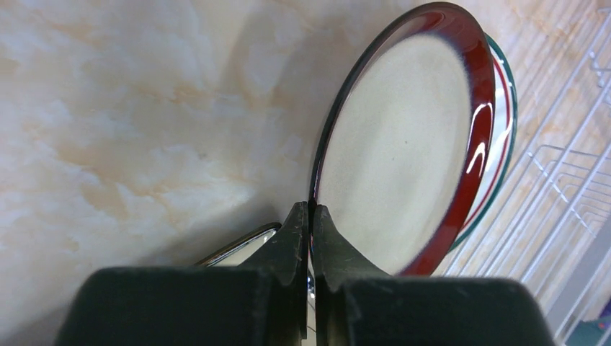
> Looking at this photo, what's the depth of the point at <52, 195> (m)?
0.158 m
> What distance is the point at <136, 35> from the camera at (m)?
0.153 m
> how far away is the point at <446, 233> from the camera in this shot
Measure in m.
0.269 m
